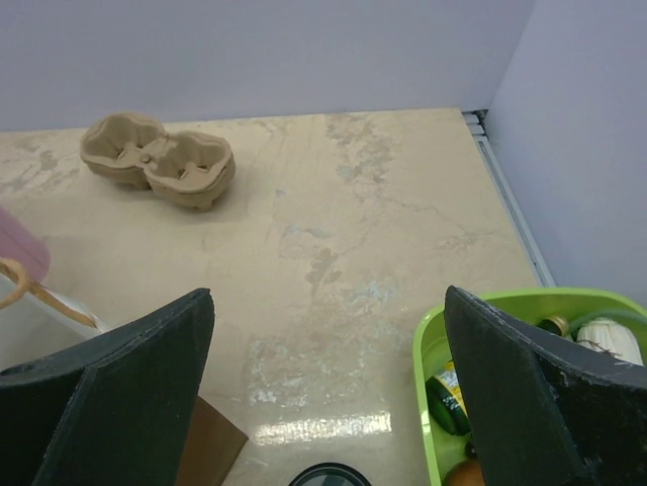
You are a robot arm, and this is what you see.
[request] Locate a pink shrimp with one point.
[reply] no pink shrimp visible
[request] Where in the image do you see the green tray, and how far from the camera (in cm)?
[reply] column 435, row 344, 46.3 cm
[request] Give a pixel on the cardboard cup carrier, and its distance along the optical axis in cm.
[reply] column 157, row 162, 54.4 cm
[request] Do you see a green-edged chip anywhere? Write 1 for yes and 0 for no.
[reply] 0
